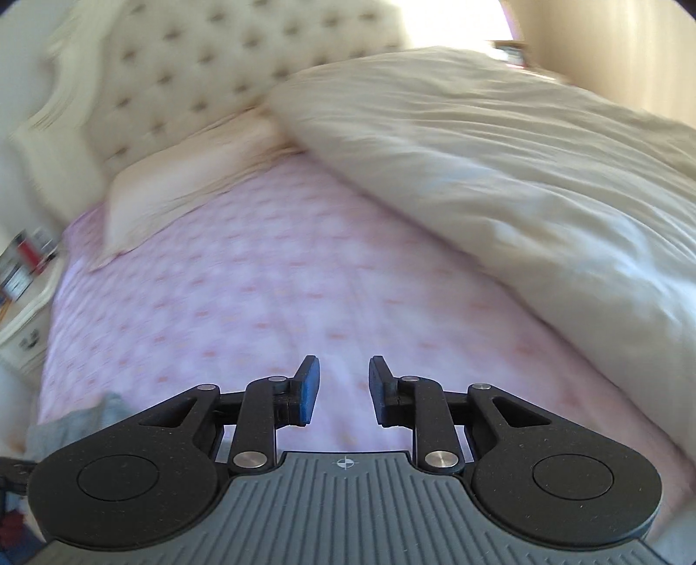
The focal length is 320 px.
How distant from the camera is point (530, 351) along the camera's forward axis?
0.31m

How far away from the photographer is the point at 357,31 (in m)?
0.94

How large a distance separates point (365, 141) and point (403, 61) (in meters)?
0.48

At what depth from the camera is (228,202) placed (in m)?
0.71

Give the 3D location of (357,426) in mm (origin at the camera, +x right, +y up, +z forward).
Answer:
(11, -137, 306)

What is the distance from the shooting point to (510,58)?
1162 mm

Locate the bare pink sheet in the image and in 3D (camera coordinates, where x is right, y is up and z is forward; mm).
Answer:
[261, 282], at (-130, 10, 491)

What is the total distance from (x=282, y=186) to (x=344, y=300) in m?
0.39

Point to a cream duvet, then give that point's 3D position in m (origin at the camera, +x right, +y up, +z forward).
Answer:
(501, 174), at (0.236, 0.174, 0.434)

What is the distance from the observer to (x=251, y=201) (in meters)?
0.69

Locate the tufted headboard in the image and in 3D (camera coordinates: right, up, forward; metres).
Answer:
(217, 65), at (-0.431, 0.750, 0.838)

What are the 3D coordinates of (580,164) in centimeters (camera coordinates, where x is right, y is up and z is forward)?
(39.9, 21.2, 41.7)

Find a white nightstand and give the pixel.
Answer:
[25,305]

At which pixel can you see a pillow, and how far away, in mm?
[173, 182], 730 mm

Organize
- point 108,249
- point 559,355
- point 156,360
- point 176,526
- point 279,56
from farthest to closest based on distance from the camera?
1. point 279,56
2. point 108,249
3. point 156,360
4. point 559,355
5. point 176,526

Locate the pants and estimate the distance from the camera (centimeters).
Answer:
(87, 418), 33.4 centimeters

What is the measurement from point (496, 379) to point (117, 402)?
468mm

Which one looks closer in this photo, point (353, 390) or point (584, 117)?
point (353, 390)

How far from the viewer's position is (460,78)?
75.0 cm

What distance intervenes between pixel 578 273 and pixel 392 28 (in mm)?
1239

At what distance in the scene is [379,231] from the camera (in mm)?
508

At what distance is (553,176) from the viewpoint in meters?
0.41

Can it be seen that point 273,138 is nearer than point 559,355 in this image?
No
